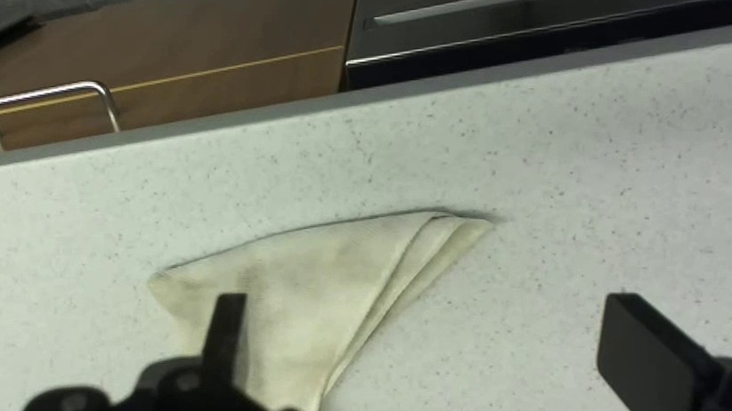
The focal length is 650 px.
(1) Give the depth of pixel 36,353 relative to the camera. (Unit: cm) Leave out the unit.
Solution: 45.0
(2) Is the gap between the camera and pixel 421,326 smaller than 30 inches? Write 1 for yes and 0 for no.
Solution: 1
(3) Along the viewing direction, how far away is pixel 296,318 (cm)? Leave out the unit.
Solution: 42.3
